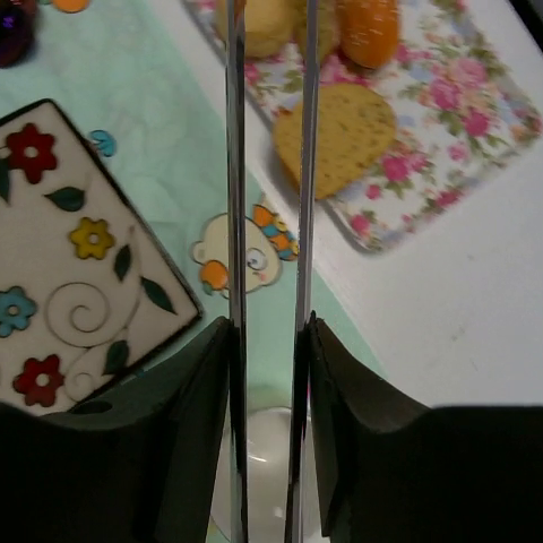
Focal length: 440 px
the bread slice near column 358, row 123 sideways correction: right: 61 mm
the floral tray near column 55, row 291 lateral side vs the fingertips: left
fingers to the floral tray near column 55, row 291 forward along the tool axis: 122 mm
forward reach from fingertips to the bread slice near column 358, row 123: 243 mm
